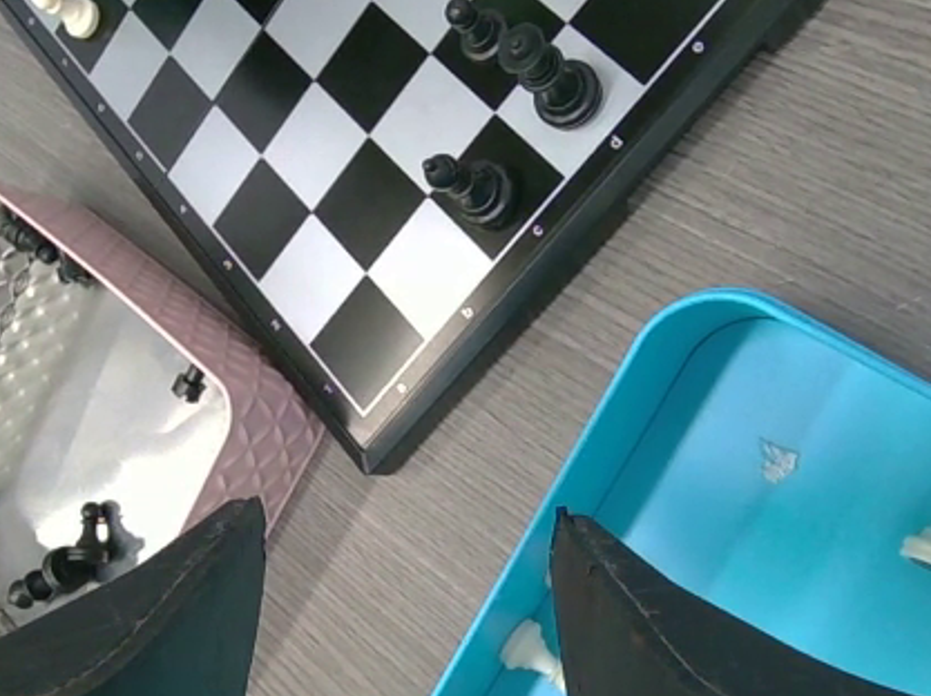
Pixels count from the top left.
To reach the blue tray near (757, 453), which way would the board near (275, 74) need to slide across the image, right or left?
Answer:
Right.
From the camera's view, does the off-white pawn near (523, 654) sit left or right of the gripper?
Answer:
Right.
